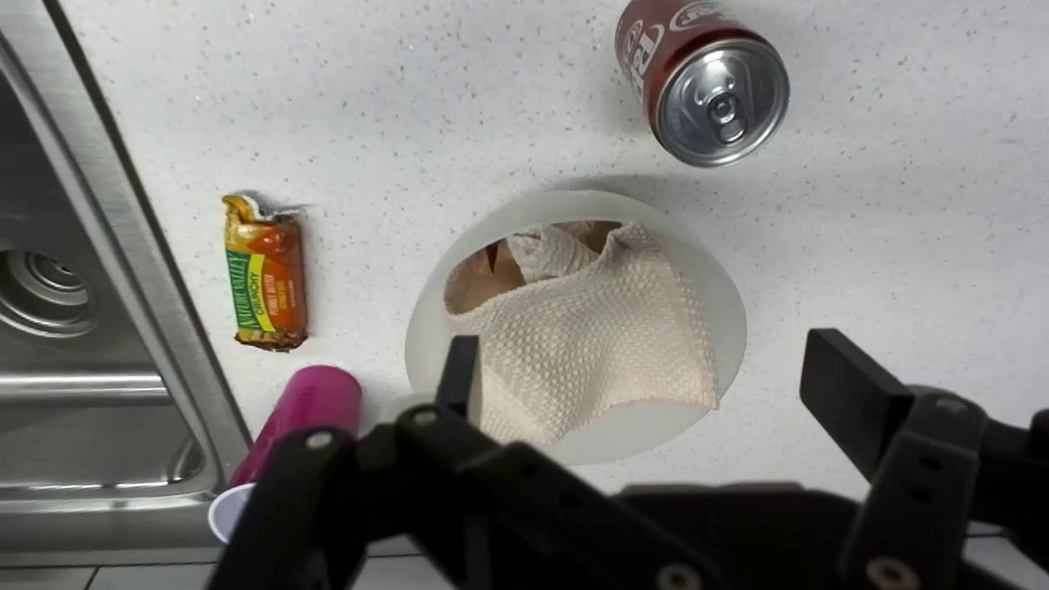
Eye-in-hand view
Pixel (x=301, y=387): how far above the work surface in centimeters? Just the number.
2.1

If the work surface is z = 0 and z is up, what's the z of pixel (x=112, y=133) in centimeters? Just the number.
0.0

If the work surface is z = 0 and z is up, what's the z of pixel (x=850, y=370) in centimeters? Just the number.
24.5

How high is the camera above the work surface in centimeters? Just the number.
33.7

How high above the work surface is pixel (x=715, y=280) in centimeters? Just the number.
8.8

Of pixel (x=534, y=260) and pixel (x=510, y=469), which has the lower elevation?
pixel (x=534, y=260)

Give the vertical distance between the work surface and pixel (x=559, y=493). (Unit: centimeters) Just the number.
28.8

